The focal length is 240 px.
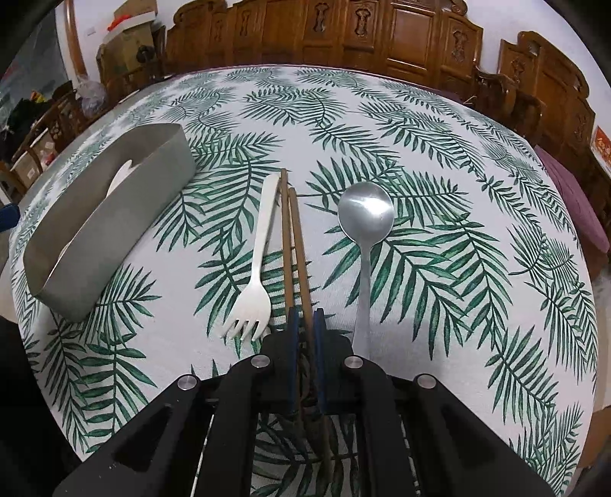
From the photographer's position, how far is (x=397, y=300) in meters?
0.140

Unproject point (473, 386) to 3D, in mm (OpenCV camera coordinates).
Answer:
(108, 82, 104)

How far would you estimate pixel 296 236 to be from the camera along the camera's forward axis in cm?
16.6

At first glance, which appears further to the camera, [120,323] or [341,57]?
[341,57]

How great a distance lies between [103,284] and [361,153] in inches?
10.92

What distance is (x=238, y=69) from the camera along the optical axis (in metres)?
0.519

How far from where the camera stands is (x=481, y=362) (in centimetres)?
11.2

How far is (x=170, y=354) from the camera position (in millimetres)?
122

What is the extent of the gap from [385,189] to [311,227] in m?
0.082

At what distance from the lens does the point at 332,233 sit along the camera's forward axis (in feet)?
0.557

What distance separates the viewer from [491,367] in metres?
0.109

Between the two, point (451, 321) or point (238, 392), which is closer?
point (238, 392)

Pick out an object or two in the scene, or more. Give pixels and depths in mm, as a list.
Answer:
- white plastic fork (259, 260): 155 mm
- tray (125, 214): 149 mm
- metal spoon (365, 218): 158 mm

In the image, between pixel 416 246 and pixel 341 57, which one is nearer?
pixel 416 246

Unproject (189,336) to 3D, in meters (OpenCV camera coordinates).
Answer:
(-0.071, 0.049, 0.129)

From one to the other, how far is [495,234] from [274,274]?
0.206 meters

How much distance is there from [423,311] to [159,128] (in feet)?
0.987

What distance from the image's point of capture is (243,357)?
12.3 centimetres
